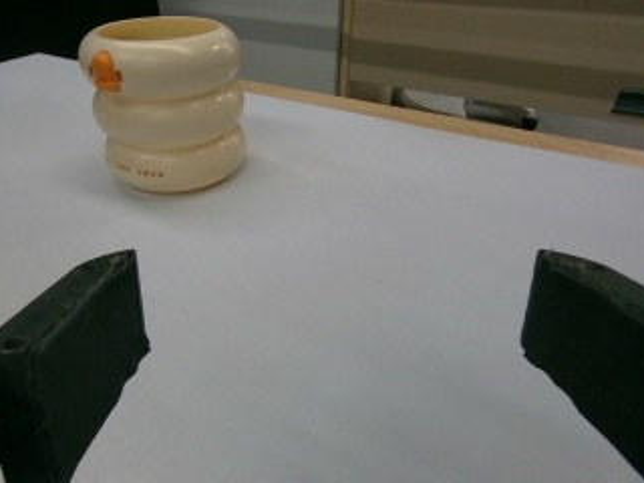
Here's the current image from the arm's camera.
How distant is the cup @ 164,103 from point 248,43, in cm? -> About 147.0 centimetres, straight-line.
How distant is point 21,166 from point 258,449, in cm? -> About 30.3 centimetres, straight-line.
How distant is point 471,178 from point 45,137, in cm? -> About 35.9 centimetres, straight-line.
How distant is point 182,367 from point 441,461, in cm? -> About 10.9 centimetres, straight-line.
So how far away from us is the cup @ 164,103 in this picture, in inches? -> I'd estimate 10.3 inches.
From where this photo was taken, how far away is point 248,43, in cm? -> 157.5 centimetres from the camera.
